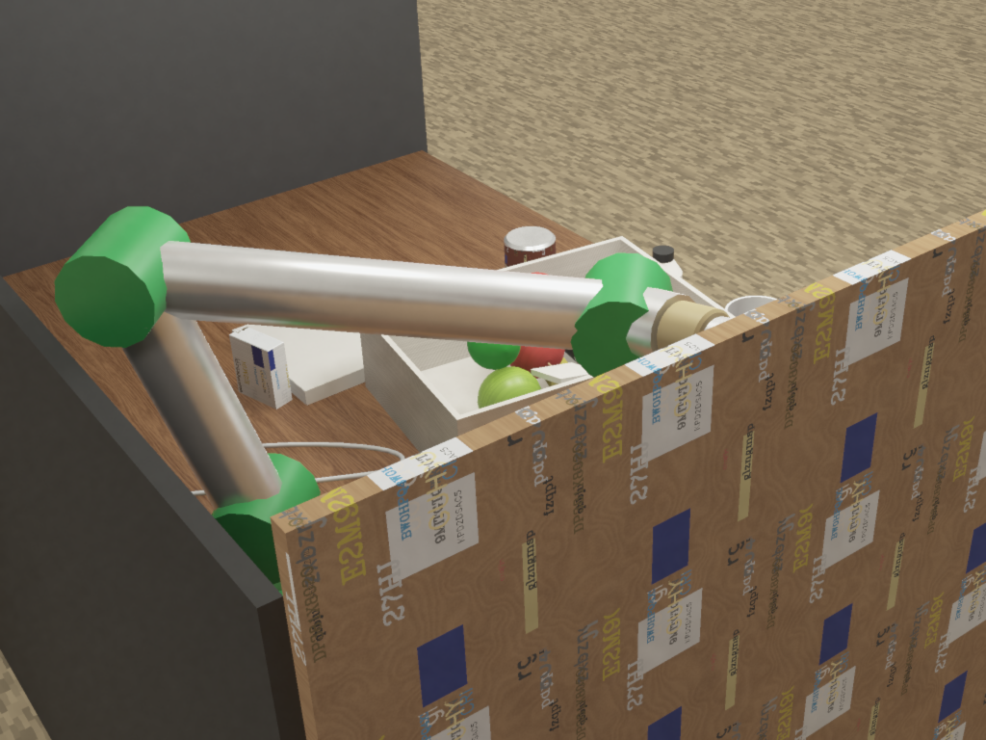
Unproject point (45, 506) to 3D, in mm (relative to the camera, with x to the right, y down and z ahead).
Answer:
(-493, 150, 1469)

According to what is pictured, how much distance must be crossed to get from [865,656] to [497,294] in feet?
1.642

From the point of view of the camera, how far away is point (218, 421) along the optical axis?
1291 mm

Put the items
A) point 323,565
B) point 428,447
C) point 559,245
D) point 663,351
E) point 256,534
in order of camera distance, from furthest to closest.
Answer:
point 559,245
point 428,447
point 256,534
point 663,351
point 323,565

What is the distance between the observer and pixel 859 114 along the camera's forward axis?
172.81 inches

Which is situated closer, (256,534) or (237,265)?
(237,265)

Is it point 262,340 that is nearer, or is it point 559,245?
point 262,340

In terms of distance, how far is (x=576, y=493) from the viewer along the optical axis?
0.938 m

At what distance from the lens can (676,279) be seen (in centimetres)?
175.4

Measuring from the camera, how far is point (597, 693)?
1055mm

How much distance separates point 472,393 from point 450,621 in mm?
851

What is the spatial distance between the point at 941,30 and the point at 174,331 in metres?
4.506

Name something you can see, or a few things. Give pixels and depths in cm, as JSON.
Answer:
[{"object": "tile", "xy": [559, 372], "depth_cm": 165.1}]

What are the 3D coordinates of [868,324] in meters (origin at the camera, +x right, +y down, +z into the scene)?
(0.299, -0.036, 1.063)

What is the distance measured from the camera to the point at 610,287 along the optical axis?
4.292 feet

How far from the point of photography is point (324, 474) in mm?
1619

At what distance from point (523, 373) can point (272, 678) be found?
0.762 m

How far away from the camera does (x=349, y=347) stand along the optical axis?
1.831 m
